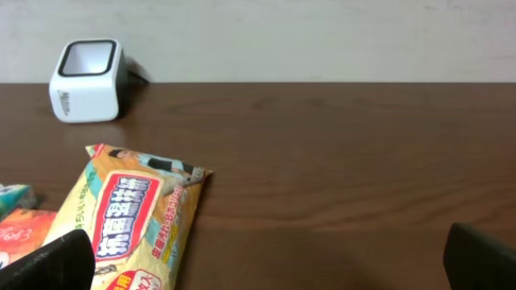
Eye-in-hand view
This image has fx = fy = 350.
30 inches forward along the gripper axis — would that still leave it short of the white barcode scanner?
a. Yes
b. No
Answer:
b
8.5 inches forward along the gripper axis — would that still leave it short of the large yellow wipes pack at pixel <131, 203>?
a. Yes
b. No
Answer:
b
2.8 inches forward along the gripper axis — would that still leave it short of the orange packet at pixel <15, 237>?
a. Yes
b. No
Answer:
a
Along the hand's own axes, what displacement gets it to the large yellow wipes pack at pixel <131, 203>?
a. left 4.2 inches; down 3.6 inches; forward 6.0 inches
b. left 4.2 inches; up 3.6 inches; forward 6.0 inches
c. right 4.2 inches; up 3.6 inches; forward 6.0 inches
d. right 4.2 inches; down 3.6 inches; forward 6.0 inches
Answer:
a
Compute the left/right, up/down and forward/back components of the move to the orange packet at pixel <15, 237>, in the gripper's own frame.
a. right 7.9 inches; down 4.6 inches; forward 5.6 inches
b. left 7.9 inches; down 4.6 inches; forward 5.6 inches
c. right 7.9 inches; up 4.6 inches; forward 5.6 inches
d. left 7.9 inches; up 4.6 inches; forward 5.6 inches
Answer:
b
